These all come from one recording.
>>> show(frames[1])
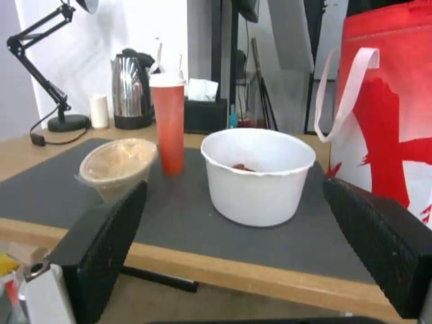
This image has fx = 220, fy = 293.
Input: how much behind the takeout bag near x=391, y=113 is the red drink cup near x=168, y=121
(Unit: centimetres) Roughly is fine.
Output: 21 centimeters
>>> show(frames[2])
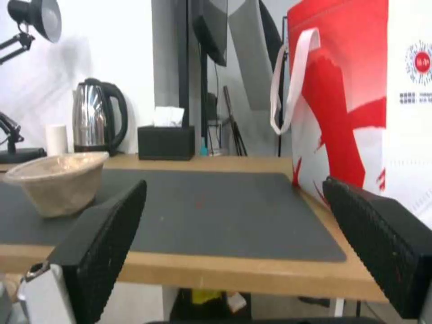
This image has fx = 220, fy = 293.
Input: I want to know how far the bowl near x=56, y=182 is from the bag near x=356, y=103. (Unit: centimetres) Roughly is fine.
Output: 46 centimeters
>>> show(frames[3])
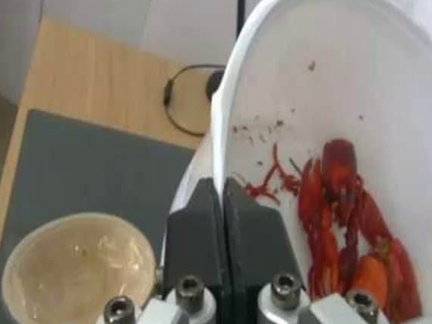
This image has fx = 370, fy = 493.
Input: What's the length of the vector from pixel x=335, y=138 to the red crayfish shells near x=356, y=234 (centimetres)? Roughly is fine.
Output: 4 centimeters
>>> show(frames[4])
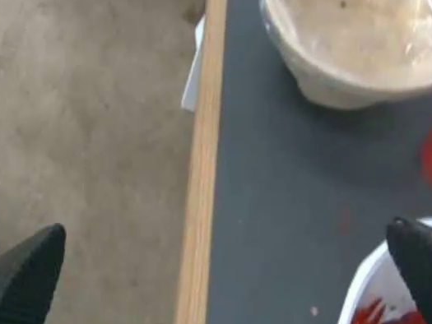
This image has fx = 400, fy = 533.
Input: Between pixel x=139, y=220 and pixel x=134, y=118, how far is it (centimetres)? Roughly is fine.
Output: 26 centimeters
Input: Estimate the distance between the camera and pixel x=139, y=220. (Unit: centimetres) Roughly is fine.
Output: 116 centimeters
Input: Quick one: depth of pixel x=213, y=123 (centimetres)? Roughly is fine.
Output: 38 centimeters
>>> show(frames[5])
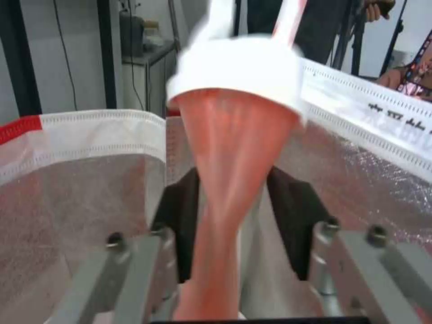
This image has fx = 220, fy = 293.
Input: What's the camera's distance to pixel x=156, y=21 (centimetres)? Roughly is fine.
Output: 215 centimeters
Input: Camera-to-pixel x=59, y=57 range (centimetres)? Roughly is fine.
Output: 87 centimeters
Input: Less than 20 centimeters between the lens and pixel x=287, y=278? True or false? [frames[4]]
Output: false
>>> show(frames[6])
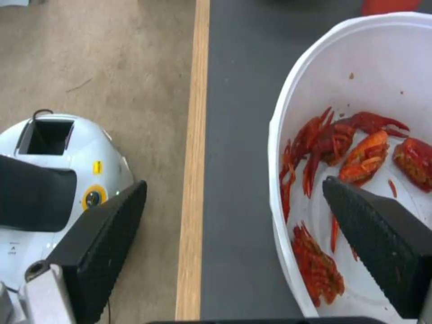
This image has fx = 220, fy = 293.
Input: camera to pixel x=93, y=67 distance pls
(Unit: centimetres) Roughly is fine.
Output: 123 centimeters
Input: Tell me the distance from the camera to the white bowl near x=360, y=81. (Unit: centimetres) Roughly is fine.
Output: 22 centimeters
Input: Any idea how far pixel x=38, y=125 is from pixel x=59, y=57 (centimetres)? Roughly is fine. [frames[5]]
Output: 91 centimeters
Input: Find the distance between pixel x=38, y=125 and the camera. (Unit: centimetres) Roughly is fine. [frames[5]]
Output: 16 centimeters
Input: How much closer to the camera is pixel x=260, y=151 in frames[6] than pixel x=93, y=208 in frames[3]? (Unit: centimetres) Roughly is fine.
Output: 40 centimeters
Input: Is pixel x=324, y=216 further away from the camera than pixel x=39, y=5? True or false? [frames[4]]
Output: false
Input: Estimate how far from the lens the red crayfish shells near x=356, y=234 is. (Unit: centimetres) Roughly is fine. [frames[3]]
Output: 22 centimeters
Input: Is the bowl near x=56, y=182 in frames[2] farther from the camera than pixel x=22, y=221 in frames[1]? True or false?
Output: false
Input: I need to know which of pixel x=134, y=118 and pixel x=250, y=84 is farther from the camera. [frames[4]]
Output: pixel x=134, y=118
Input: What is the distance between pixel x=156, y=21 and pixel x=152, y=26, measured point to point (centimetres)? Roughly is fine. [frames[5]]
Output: 11 centimeters
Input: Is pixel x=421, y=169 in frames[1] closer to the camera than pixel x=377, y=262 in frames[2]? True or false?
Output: false
